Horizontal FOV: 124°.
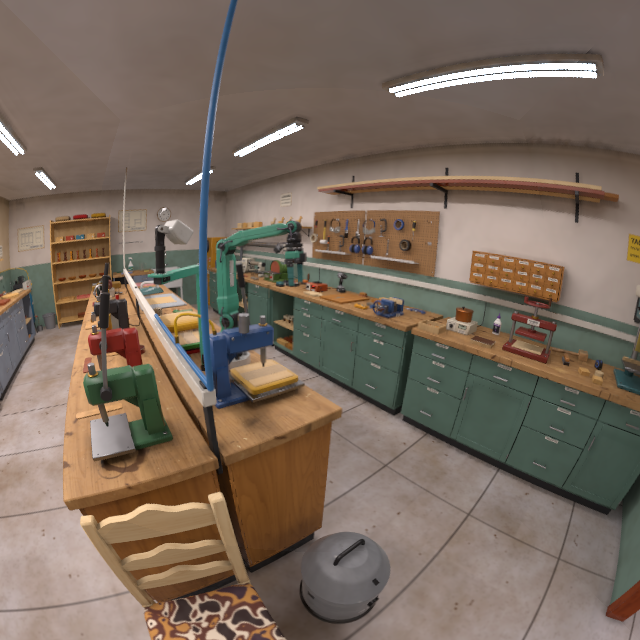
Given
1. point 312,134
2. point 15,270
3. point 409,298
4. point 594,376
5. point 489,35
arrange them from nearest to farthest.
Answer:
1. point 489,35
2. point 594,376
3. point 312,134
4. point 409,298
5. point 15,270

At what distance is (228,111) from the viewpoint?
1.801 m

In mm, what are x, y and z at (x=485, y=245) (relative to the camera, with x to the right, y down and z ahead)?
(1407, -633, 2187)

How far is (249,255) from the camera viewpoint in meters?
5.273

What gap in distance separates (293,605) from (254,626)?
21.07 inches

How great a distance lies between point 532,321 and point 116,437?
89.26 inches

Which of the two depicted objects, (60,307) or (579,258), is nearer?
(579,258)

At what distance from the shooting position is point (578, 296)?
5.339 feet

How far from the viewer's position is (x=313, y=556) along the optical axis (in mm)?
833

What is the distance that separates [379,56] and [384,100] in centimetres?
55.1

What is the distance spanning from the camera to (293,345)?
3438 mm

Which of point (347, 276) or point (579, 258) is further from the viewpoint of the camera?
point (347, 276)

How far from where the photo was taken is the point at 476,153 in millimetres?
2049

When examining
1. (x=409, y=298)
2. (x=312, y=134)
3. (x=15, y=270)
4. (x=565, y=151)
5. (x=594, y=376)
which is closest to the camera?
(x=594, y=376)

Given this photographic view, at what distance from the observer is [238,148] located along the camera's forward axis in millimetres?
2732

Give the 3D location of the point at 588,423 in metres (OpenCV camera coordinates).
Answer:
(1.626, 0.627, 1.184)

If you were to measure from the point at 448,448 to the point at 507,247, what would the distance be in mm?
1689

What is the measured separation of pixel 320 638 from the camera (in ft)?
2.336

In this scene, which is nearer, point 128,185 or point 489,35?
point 489,35

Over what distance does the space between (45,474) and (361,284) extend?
11.602 feet

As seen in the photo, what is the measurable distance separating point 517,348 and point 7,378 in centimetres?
481.5

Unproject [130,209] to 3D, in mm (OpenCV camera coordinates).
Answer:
(-3674, -2142, 4633)

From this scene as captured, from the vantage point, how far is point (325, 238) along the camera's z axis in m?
3.669
